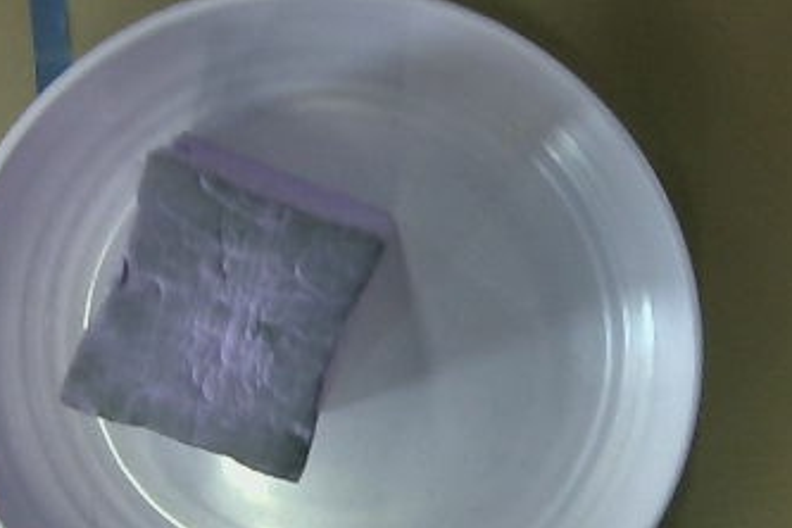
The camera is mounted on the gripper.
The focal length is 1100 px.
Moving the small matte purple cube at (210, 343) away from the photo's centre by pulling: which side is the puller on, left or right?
Left.
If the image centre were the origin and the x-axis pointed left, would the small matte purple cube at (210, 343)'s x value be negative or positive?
Positive.
